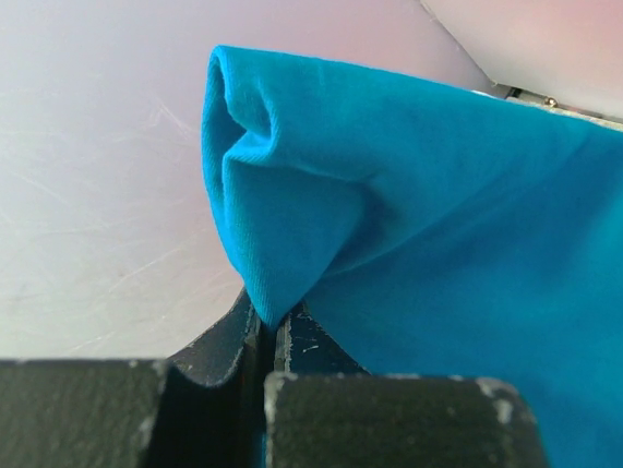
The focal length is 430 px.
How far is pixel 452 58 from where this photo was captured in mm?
335

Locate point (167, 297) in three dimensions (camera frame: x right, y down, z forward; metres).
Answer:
(-0.112, 0.049, 0.326)

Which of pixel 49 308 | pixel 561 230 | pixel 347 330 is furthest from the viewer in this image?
pixel 49 308

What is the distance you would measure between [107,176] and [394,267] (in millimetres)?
201

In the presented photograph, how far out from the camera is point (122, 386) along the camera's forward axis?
3.2 centimetres

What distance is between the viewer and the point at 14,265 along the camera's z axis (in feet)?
0.88

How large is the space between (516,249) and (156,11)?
22.7 cm

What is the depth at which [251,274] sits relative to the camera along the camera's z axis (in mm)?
102

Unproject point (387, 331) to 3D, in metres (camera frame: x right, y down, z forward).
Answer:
(0.029, 0.036, 0.161)

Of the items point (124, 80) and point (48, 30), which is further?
point (124, 80)

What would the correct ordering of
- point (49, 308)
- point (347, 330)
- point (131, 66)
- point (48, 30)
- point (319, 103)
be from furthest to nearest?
point (49, 308) > point (131, 66) > point (48, 30) > point (347, 330) > point (319, 103)

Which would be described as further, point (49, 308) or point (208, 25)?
point (49, 308)

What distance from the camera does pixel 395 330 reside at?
16.2cm

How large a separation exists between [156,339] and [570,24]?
0.34 meters

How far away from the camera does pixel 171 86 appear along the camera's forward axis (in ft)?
0.86

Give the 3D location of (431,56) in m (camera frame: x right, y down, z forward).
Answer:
(0.091, -0.135, 0.328)

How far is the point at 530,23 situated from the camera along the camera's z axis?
23.8 centimetres

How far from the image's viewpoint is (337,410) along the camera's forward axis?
3.1cm

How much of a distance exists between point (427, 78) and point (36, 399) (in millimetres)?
349

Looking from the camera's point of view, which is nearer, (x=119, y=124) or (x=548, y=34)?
(x=548, y=34)

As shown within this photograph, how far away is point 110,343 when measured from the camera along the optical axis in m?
0.32

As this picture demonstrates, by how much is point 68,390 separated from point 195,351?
0.174 feet

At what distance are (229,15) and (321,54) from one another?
0.07m
